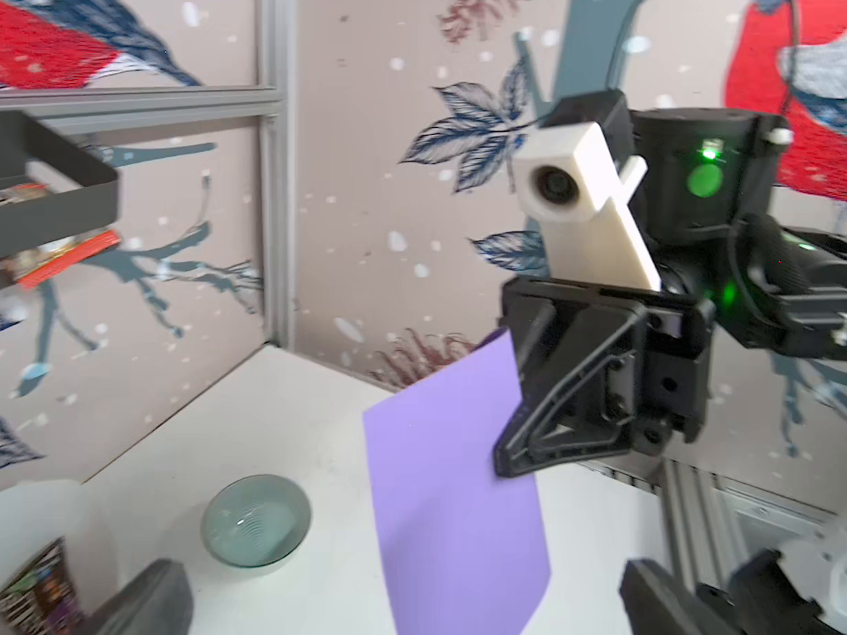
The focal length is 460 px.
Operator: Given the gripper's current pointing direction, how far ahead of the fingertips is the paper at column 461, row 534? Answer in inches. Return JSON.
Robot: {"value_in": 2.1}
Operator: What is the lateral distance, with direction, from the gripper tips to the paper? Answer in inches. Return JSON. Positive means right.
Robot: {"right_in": 0.7}
